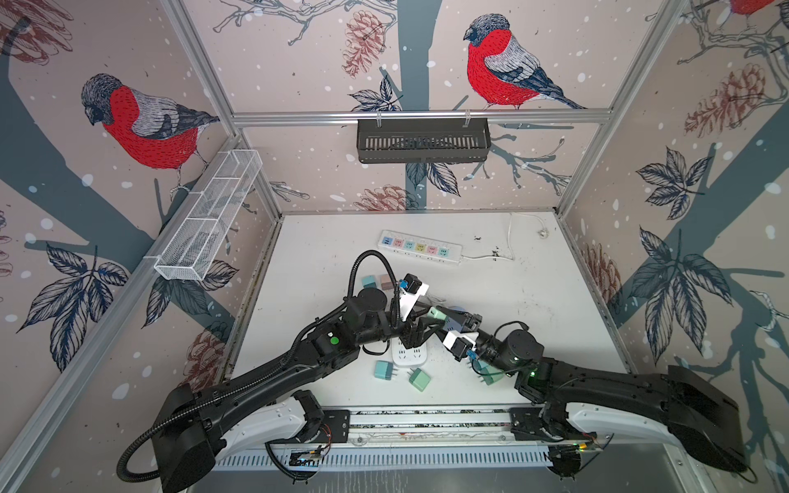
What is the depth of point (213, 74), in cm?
83.9
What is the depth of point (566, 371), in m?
0.573
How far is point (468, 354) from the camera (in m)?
0.565
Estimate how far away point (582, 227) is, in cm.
112.9
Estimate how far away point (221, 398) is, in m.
0.432
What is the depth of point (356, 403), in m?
0.791
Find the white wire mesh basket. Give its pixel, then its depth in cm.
(200, 239), 74.5 cm
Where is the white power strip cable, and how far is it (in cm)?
(526, 215), 120.0 cm
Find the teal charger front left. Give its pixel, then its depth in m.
(384, 370), 0.820 m
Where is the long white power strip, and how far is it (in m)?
(418, 246), 1.088 m
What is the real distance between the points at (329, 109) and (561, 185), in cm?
91.6
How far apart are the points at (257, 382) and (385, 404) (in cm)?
43.2
